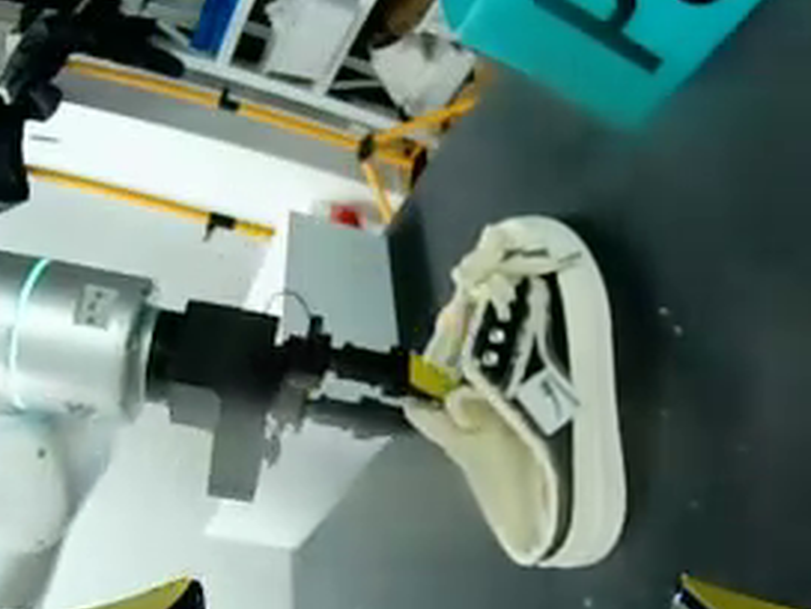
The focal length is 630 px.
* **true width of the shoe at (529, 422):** 5.0 inches
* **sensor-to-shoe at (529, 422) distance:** 14.5 inches
